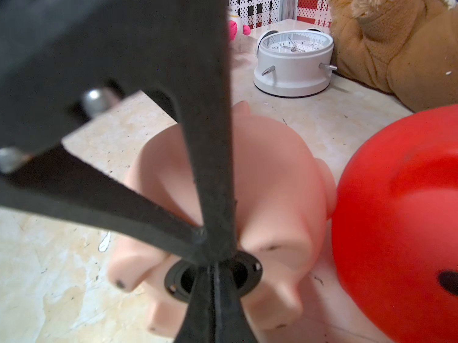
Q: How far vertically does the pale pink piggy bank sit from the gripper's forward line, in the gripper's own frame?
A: up by 4.4 cm
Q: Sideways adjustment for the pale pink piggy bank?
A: right by 2.8 cm
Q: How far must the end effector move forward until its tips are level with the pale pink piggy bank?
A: around 0.7 cm
